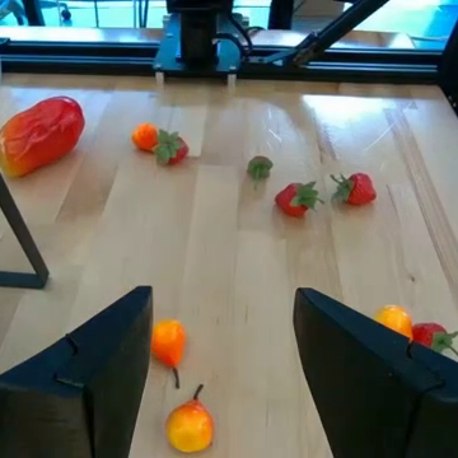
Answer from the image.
toward the small orange pear-shaped fruit near (190, 424), the camera-relative depth direction for the red strawberry near (354, 192): closer
Best lateral move for the gripper to line up with the red strawberry near (354, 192): right.
In this shot, the vertical image direction of the red strawberry near (354, 192) with respect to the small orange pear-shaped fruit near (190, 424) is up.
To reach the red strawberry near (354, 192), the small orange pear-shaped fruit near (190, 424) would have to move horizontally in the image, toward the right.
